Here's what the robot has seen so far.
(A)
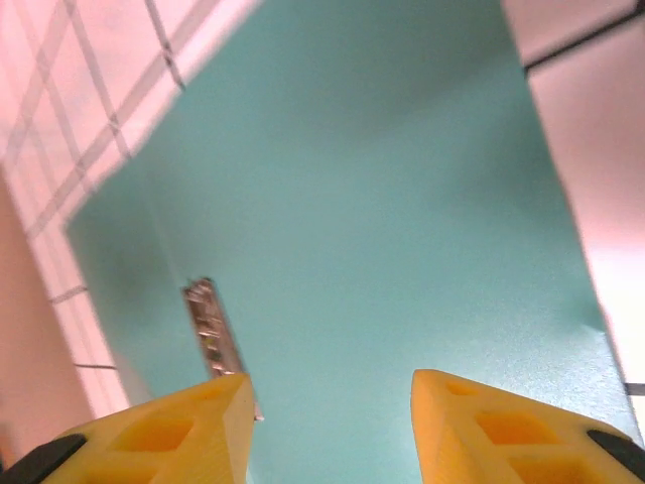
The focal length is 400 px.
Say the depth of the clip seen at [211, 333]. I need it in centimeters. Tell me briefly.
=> About 27.8 cm from the camera.
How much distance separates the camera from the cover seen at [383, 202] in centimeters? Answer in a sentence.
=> The cover seen at [383, 202] sits about 15.8 cm away.
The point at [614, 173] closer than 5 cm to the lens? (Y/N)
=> N
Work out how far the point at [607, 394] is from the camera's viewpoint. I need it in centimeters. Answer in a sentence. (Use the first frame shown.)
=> I'd estimate 12.2 cm.
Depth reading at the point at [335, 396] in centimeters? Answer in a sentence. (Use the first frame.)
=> I'd say 20.8 cm.
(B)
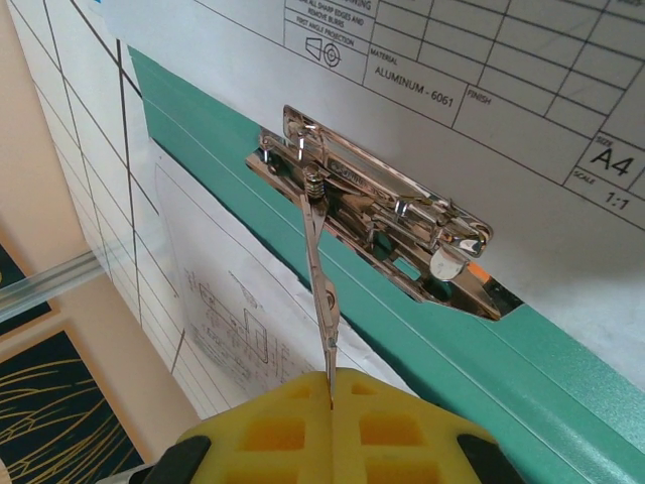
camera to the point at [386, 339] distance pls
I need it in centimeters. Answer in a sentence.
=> The camera is 14.3 cm from the point at [386, 339].
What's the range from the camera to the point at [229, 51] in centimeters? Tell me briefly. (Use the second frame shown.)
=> 13.4 cm.
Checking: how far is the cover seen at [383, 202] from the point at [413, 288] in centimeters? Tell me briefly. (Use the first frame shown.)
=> Estimated: 3.6 cm.
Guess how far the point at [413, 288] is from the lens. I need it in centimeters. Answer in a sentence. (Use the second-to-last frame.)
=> The depth is 16.0 cm.
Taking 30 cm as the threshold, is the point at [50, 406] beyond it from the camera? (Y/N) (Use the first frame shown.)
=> Y
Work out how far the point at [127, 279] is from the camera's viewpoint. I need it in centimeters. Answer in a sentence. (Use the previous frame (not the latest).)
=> The camera is 36.2 cm from the point at [127, 279].
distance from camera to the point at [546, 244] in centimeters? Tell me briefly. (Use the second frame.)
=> Depth: 8.2 cm.
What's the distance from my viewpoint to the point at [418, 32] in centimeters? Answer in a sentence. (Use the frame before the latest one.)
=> The camera is 13.2 cm from the point at [418, 32].
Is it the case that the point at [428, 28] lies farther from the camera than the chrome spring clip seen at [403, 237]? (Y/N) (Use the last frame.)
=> N
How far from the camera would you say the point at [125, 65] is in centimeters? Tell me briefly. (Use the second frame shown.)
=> 21.1 cm from the camera.
